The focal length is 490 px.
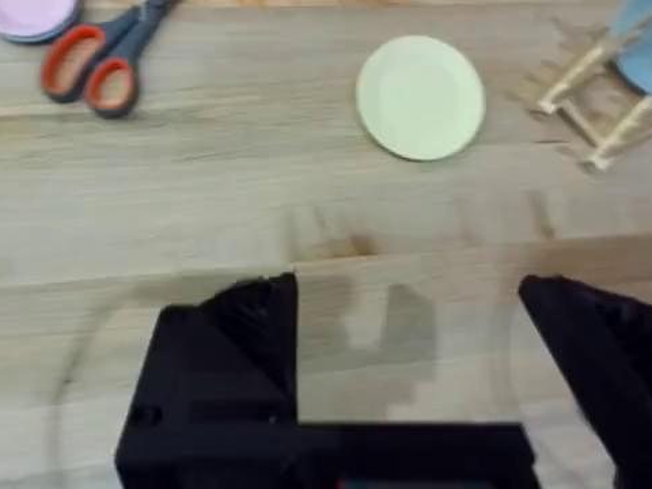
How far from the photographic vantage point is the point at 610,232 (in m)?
0.463

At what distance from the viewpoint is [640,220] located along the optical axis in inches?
18.50

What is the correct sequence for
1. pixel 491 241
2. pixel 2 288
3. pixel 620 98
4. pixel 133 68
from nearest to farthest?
pixel 2 288
pixel 133 68
pixel 491 241
pixel 620 98

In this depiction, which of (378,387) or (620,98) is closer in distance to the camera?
(378,387)

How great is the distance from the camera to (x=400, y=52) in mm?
447

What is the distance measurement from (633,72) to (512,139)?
0.129 m

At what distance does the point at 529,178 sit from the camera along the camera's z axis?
456mm

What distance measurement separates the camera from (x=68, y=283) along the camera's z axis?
0.374 meters

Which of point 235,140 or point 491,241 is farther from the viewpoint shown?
point 491,241

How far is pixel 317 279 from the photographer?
40.9 cm

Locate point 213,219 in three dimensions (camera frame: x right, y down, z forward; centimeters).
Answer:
(-9.2, -2.1, 40.1)

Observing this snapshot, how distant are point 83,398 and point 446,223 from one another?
0.326 metres

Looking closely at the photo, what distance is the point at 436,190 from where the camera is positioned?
1.441 ft

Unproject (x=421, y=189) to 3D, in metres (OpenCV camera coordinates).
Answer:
(0.083, -0.048, 0.437)

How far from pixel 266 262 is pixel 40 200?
186 millimetres

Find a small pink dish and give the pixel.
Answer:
(27, 16)

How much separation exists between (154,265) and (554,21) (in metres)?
0.433

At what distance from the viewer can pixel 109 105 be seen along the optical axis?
39.6 cm
